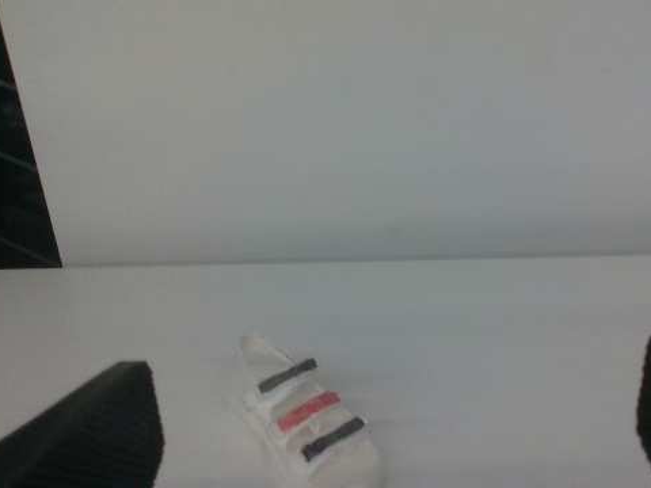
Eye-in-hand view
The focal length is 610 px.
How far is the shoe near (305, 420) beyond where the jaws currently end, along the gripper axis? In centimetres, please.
About 17.4 centimetres
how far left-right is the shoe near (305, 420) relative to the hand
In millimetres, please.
Left by 41 millimetres
